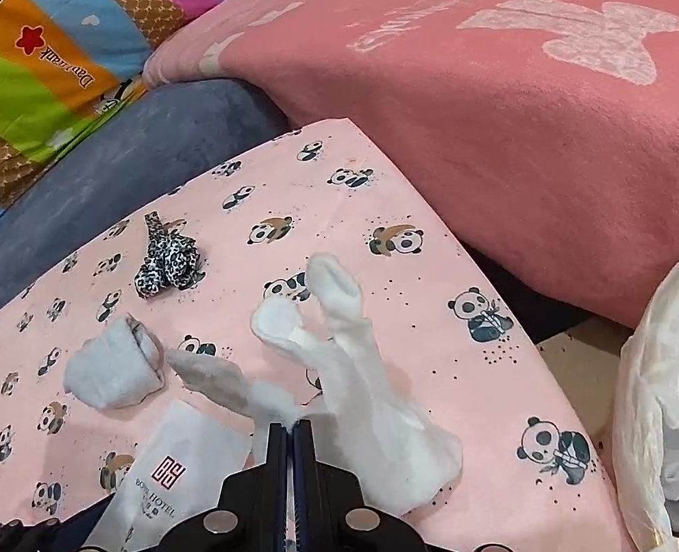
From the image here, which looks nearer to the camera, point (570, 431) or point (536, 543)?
point (536, 543)

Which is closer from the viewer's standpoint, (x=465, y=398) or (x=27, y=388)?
(x=465, y=398)

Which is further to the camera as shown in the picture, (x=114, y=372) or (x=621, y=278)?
(x=621, y=278)

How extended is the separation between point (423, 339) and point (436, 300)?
1.01 inches

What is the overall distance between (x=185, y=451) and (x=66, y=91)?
2.935ft

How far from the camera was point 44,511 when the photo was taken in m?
0.20

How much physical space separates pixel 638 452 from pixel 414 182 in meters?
0.41

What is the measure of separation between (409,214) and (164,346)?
0.614 feet

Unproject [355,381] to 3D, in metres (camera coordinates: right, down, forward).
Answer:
(0.006, 0.039, 0.155)

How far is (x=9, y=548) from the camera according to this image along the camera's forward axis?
123 mm

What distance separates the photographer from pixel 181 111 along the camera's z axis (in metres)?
0.66

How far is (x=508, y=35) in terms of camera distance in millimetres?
336

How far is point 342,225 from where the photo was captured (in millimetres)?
292

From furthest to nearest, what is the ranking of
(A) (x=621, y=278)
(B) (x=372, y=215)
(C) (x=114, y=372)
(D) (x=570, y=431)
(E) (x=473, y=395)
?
1. (A) (x=621, y=278)
2. (B) (x=372, y=215)
3. (C) (x=114, y=372)
4. (E) (x=473, y=395)
5. (D) (x=570, y=431)

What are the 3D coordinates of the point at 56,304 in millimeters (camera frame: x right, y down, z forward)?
(-286, 20, 364)

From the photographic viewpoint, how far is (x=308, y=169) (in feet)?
1.18

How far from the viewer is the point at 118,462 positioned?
217 millimetres

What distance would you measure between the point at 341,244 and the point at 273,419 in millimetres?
159

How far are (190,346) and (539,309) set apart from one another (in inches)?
14.72

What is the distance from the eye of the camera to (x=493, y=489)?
15.2 cm

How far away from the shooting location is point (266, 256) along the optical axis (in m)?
0.29

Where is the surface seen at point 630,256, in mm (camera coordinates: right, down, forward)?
(247, -26, 300)

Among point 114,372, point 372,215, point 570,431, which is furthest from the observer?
point 372,215
